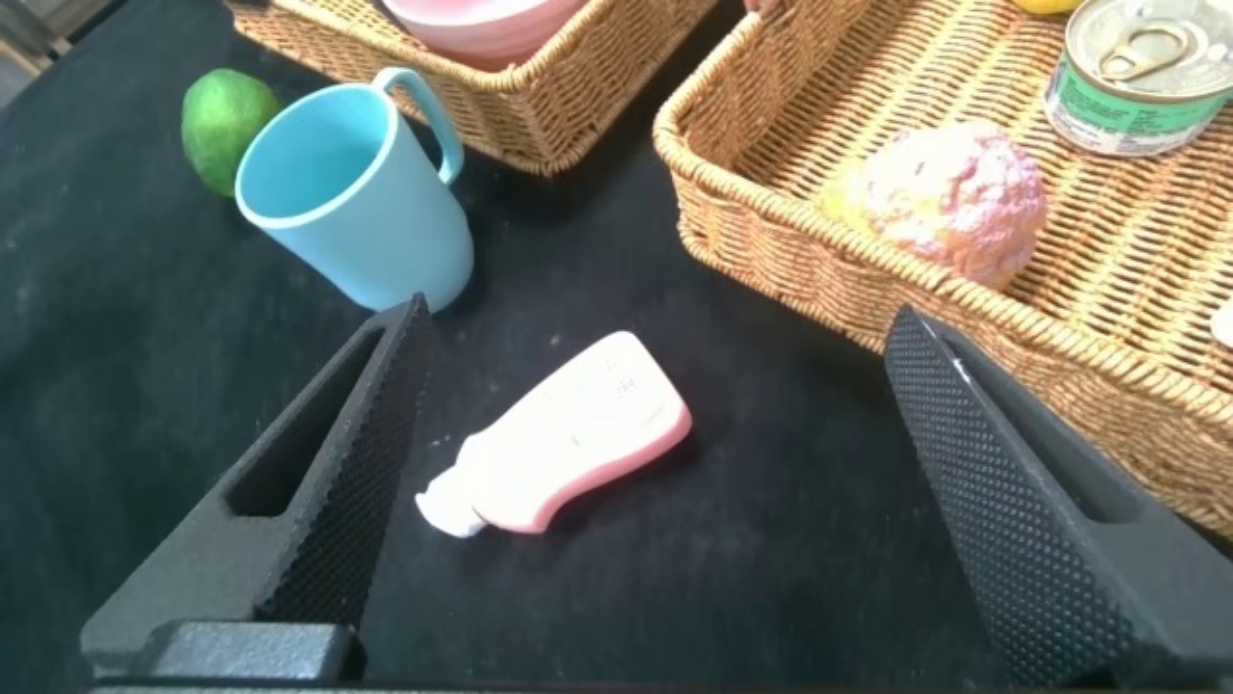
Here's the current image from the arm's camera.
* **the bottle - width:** 4.8 centimetres
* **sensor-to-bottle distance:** 25.0 centimetres
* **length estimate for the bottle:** 11.3 centimetres
